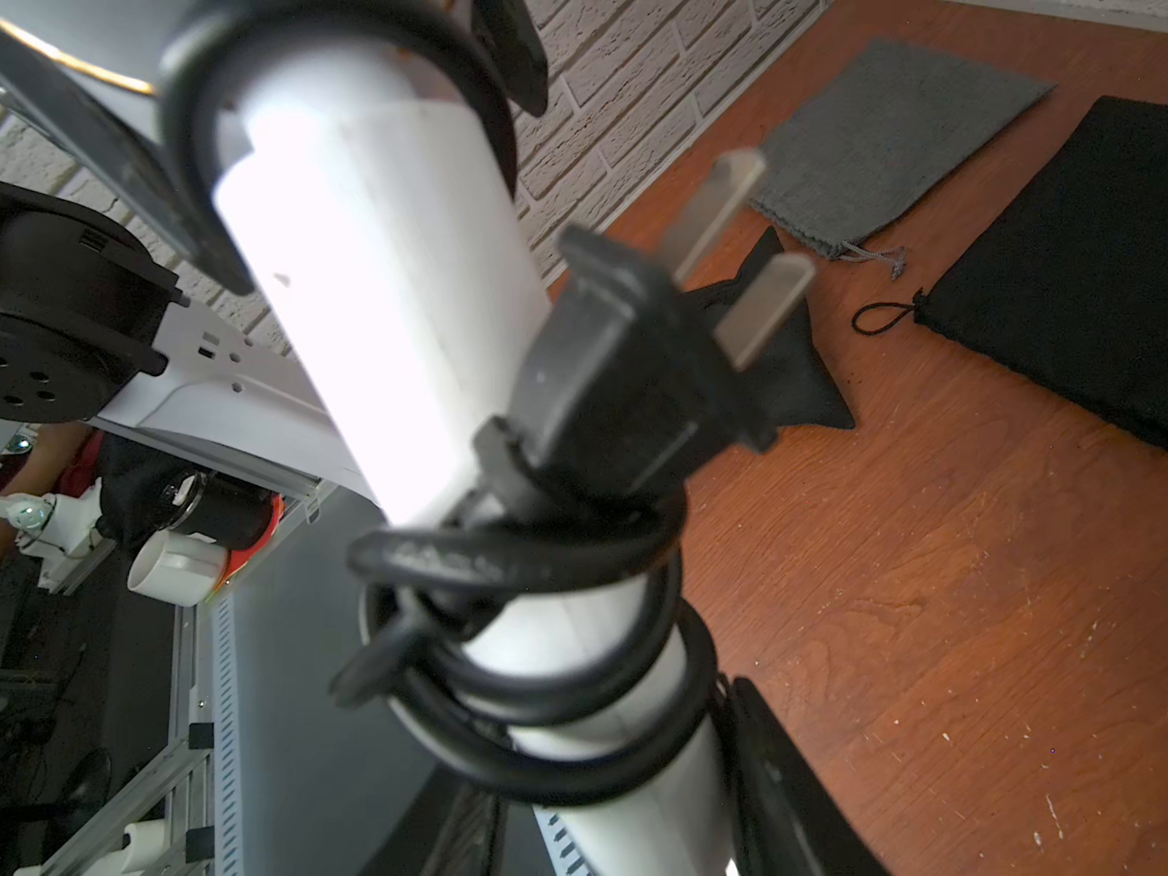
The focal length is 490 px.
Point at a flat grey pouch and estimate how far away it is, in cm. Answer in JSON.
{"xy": [893, 137], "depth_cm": 49.2}
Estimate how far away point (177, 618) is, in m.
0.742
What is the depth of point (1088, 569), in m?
0.315
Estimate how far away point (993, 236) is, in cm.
40.3
